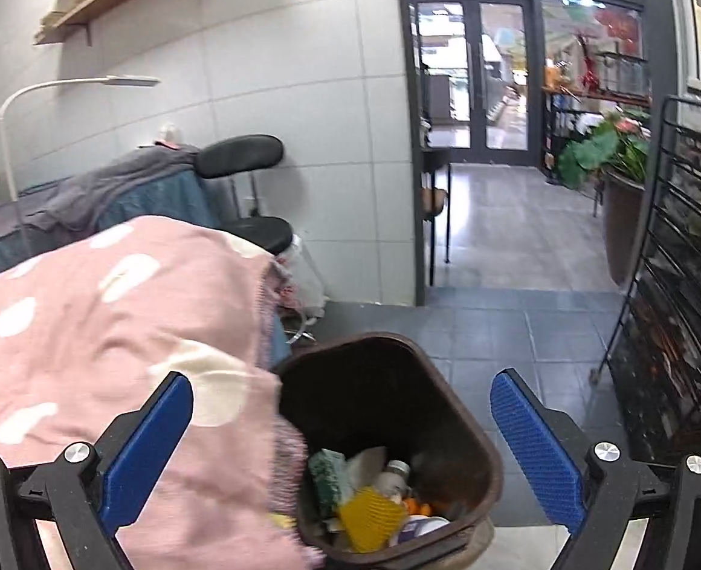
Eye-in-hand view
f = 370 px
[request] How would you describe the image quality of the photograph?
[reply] The image is somewhat soft and blurry, with bright daylight visible through the glass doors in the background.
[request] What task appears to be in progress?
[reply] The gripper is positioned over a container of assorted items, possibly to pick something up or drop something in, although the exact task is unclear.
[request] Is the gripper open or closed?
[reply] It is wide open.
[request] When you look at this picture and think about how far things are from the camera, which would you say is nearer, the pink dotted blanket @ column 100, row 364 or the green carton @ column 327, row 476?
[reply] pink dotted blanket
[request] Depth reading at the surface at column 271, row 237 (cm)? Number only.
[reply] 106.6
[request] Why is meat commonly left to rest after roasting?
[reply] Resting allows the juices to redistribute, so that less liquid is lost when the meat is carved.
